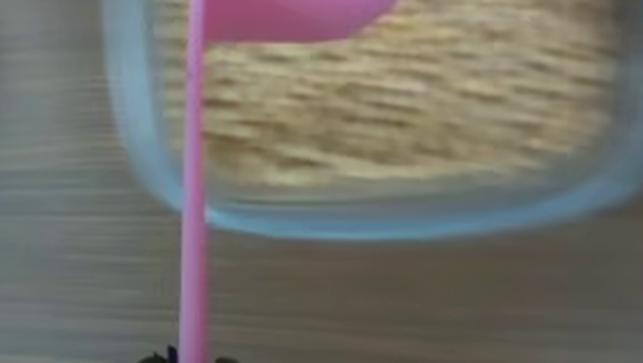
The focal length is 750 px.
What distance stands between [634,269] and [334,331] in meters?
0.113

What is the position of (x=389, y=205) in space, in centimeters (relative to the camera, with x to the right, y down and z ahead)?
(2.0, 0.7, 23.8)

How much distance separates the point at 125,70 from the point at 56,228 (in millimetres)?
114

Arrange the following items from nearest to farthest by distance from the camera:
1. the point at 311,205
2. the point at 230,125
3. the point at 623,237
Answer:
the point at 311,205 → the point at 230,125 → the point at 623,237

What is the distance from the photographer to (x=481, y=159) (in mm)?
253

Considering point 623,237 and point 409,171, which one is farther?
point 623,237

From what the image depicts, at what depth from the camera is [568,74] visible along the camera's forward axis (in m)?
0.250

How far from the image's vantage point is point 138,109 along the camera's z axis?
228mm

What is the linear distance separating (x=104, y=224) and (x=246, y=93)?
0.312 ft

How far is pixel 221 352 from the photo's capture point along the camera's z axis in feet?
1.031

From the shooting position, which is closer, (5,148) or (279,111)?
(279,111)

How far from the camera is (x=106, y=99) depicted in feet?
0.989

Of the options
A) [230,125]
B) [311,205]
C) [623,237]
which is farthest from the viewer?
[623,237]

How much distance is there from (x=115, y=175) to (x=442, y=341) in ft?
0.481

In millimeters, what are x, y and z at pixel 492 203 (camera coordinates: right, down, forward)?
(49, 6, 233)

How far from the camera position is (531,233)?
11.81 inches

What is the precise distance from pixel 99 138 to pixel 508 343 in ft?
0.594

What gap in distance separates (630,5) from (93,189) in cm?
20.9

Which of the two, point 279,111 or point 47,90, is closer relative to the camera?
point 279,111

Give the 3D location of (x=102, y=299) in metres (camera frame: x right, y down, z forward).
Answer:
(-0.095, 0.051, 0.315)

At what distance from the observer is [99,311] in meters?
0.315

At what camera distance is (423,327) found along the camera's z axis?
308mm

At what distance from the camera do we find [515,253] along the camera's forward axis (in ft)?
0.989
